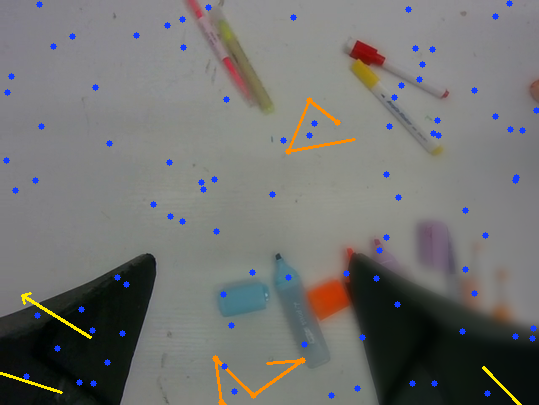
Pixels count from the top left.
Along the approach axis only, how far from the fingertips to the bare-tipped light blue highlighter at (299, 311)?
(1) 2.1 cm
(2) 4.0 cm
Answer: 2
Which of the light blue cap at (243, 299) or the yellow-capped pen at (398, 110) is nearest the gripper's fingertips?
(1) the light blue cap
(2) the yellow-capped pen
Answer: 1
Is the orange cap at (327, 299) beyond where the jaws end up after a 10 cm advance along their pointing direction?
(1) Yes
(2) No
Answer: 2
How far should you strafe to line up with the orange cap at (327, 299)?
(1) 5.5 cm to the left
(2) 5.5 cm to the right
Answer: 2
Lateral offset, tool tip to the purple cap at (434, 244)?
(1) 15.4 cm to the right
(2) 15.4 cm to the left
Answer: 1
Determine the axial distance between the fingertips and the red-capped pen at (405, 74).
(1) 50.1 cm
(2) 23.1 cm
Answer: 2
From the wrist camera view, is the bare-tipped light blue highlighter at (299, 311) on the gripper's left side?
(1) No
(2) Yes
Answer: 1
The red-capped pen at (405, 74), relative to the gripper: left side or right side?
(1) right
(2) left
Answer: 1
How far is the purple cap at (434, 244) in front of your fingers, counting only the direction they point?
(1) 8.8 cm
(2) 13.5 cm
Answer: 1
